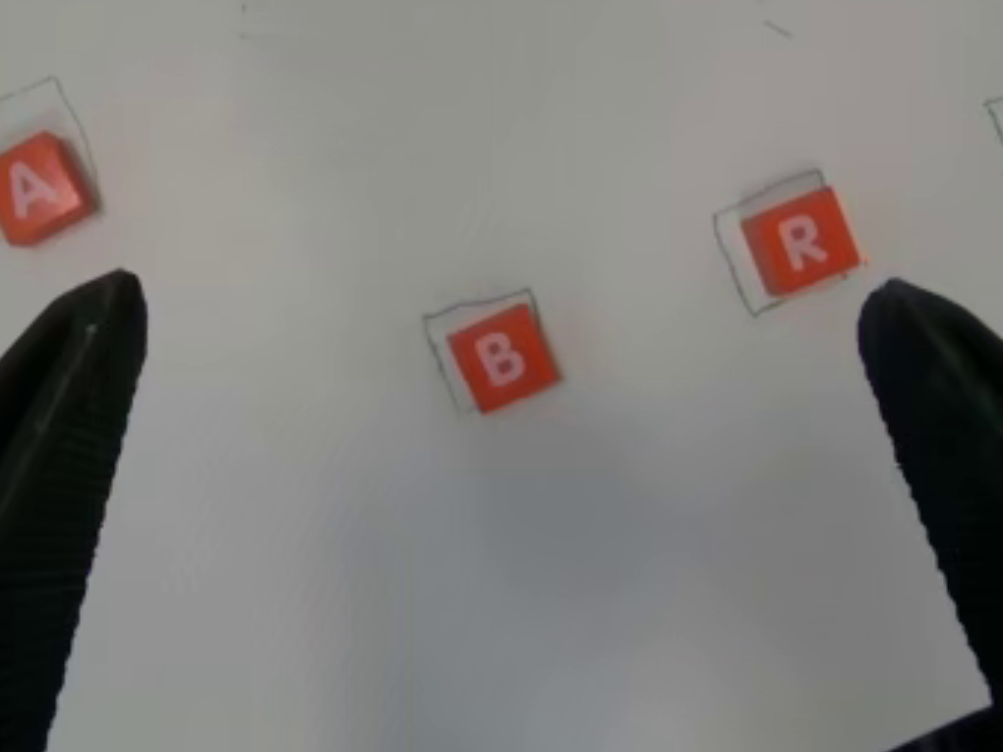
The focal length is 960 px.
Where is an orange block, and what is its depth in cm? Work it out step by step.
Location: (30, 184)
Edge pixels: (11, 147), (55, 230)
Size in pixels = √((55 - 11)² + (230 - 147)²) = 94 px
Physical size ≈ 3.2 cm
Distance = focal length × physical size / size in pixels = 960 × 3.2 / 94 = 32.7 cm
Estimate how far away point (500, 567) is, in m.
0.344
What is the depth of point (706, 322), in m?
0.342
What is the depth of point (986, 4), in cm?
33.9
